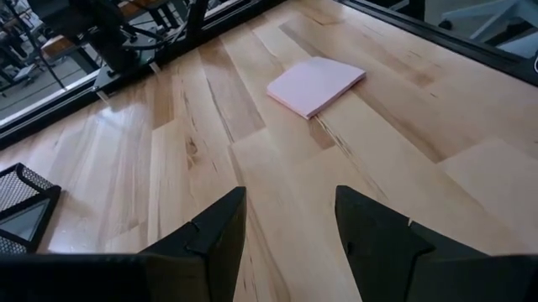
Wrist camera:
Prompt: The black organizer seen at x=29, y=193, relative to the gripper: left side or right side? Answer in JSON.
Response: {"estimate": "left"}

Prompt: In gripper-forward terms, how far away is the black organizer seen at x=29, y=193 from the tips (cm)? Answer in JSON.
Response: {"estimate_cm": 19}

